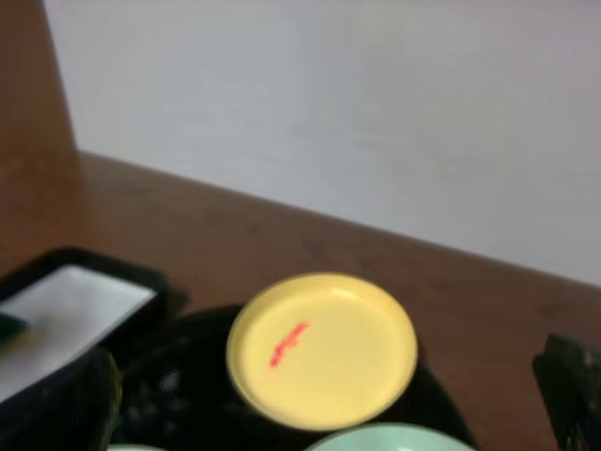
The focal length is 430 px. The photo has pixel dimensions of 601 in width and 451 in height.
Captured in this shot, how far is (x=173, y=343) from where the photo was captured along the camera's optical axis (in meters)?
0.456

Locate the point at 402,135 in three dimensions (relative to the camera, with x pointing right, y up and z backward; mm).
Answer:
(149, 132, -615)

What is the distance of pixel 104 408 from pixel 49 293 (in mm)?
507

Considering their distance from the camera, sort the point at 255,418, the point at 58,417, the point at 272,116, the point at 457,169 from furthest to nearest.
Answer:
the point at 272,116, the point at 457,169, the point at 255,418, the point at 58,417

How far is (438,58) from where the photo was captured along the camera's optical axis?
55.2 centimetres

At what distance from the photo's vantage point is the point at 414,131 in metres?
0.604

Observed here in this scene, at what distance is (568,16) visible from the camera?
1.523 ft

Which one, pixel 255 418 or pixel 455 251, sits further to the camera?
pixel 455 251

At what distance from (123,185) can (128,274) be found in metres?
0.375

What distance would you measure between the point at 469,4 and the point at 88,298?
1.913 ft

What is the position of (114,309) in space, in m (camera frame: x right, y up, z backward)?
(-0.213, -0.095, -0.498)

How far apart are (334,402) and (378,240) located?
0.323 m

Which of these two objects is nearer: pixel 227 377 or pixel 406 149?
pixel 227 377

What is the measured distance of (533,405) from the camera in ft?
1.274

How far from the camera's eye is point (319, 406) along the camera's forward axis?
38.1 centimetres

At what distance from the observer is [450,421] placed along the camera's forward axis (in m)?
0.357

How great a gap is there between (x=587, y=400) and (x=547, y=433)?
1.186ft

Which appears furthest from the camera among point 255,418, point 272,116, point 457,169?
point 272,116

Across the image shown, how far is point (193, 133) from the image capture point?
0.834 metres

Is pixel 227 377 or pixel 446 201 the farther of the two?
pixel 446 201

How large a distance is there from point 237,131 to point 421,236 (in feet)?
1.219

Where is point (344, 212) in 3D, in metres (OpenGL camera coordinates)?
(0.076, 0.022, -0.720)

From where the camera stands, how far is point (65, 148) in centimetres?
103.3
